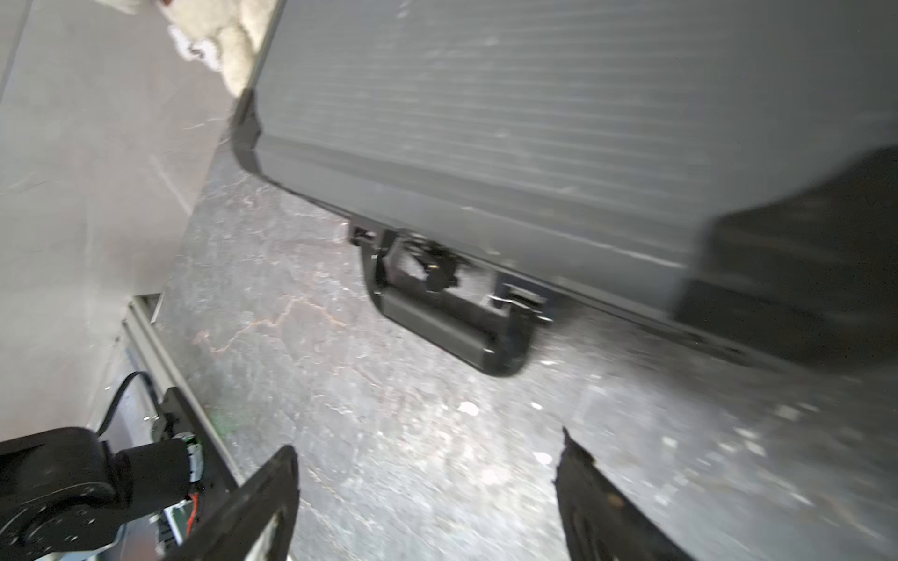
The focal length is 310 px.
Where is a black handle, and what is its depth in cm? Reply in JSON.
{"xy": [488, 340], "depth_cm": 19.3}
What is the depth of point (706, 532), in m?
0.151
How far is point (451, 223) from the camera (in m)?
0.123
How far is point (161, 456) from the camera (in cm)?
31.8
